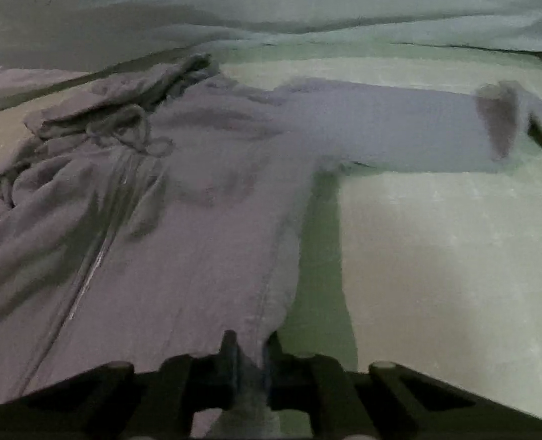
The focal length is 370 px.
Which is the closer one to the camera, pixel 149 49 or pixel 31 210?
pixel 31 210

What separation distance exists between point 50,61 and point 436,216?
1.792 ft

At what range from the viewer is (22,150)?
27.0 centimetres

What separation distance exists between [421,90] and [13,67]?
1.842 feet

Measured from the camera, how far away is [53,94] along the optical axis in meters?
0.40

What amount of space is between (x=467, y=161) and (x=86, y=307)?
25.1cm

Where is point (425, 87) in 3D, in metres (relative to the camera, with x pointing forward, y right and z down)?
(0.291, 0.134, -0.116)

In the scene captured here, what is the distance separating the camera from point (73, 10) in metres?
0.40

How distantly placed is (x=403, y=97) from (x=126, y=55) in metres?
0.34

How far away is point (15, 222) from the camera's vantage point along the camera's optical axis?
198mm

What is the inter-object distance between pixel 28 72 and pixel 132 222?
1.480ft

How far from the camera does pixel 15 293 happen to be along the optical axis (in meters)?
0.18

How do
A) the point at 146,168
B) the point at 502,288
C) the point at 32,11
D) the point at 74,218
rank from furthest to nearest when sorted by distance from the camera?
the point at 32,11 > the point at 146,168 > the point at 74,218 > the point at 502,288

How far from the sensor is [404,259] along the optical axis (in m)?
0.19

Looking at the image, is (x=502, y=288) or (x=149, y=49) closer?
(x=502, y=288)

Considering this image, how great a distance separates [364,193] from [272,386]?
15.4 centimetres

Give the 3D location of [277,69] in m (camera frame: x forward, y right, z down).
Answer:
(0.339, 0.007, -0.143)

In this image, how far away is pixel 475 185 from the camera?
214mm

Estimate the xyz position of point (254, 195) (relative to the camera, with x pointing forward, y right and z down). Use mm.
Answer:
(205, -9, -13)

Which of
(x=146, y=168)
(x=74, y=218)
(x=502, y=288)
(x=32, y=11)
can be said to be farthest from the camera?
(x=32, y=11)

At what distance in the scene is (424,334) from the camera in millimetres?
159

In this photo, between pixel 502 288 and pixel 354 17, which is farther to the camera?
pixel 354 17

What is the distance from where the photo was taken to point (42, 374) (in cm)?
15.2
